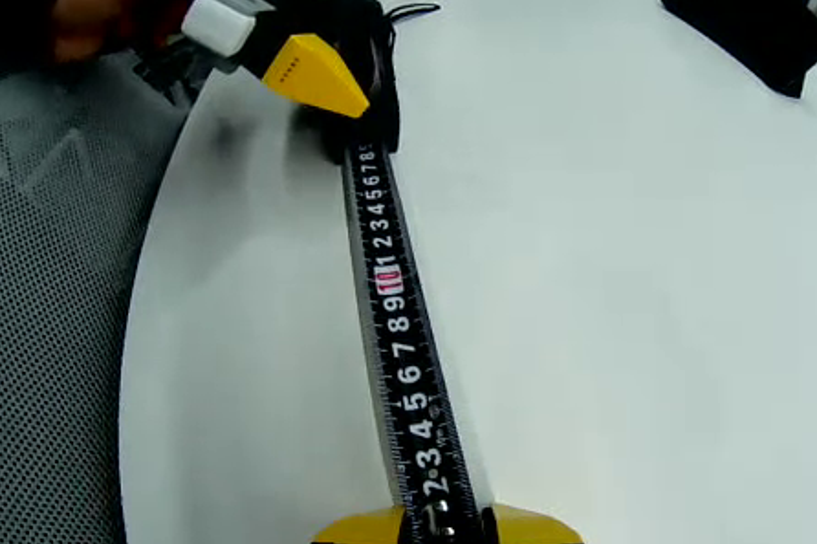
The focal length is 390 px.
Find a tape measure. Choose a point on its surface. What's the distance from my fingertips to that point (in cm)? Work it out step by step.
Where the fingertips would meet: pixel (447, 503), depth ≈ 12.5 cm
Tape measure: pixel (414, 416), depth ≈ 12.6 cm
Ahead = object depth − fingertip depth = 12.6 − 12.5 = 0.1 cm
Right of the fingertips ≈ -1.1 cm
Down from the fingertips ≈ -3.2 cm
Distance = √(ahead² + right² + down²) = √(0.1² + (-1.1)² + (-3.2)²) = 3.4 cm
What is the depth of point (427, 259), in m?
0.168
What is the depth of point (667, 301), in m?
0.155
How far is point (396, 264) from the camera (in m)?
0.152
